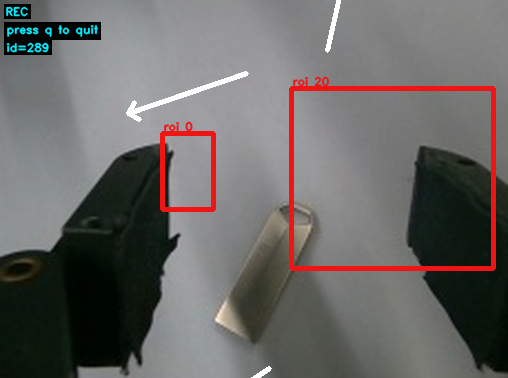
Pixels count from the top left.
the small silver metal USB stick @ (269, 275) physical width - 0.012 metres
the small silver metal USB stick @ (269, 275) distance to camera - 0.130 metres
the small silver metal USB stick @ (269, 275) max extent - 0.039 metres
